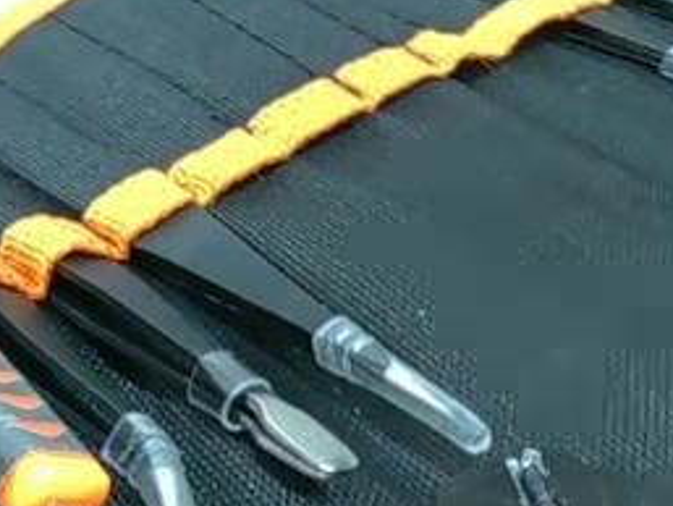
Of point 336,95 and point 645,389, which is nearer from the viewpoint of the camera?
point 645,389

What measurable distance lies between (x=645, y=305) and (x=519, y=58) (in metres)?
0.067

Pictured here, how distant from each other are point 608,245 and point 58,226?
79 mm

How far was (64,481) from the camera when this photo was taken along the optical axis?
103mm

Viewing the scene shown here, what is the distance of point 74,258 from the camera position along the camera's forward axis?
0.480 feet

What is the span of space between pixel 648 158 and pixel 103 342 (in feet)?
0.298

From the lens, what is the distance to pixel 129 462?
119mm

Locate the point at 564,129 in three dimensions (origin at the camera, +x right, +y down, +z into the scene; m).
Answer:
(0.038, -0.021, 0.175)

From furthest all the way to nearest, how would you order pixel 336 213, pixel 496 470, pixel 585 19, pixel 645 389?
pixel 585 19 > pixel 336 213 > pixel 645 389 > pixel 496 470

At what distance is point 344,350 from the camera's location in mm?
132

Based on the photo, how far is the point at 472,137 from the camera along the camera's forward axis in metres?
0.173

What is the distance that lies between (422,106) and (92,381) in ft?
0.253

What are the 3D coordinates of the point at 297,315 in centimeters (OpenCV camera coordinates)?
(-0.5, 0.8, 13.7)

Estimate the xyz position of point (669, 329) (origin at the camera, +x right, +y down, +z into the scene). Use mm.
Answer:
(45, 10, 137)

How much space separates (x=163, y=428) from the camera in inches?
5.05

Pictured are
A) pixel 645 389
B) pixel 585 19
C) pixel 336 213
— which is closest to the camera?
pixel 645 389

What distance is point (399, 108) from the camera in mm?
179

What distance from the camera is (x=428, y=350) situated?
5.34 inches

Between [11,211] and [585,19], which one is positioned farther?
[585,19]

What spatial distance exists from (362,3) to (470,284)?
80 mm

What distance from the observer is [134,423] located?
0.407 feet

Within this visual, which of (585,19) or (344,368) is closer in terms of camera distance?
(344,368)

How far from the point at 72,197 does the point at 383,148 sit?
0.161 ft
